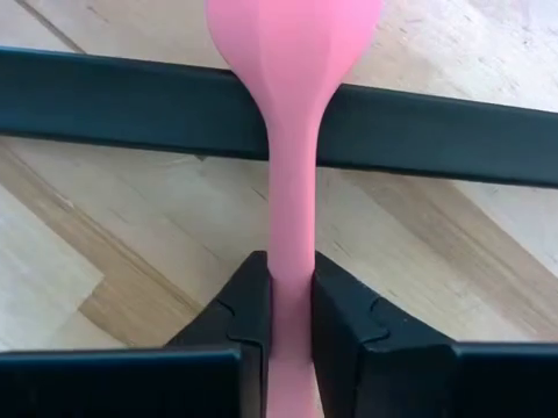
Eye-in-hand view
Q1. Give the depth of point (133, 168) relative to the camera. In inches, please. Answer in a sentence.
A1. That's 4 inches.

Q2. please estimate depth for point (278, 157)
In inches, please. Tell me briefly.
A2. 3 inches.

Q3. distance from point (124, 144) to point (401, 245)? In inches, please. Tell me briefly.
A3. Around 3 inches.

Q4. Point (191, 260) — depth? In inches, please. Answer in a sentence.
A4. That's 4 inches.

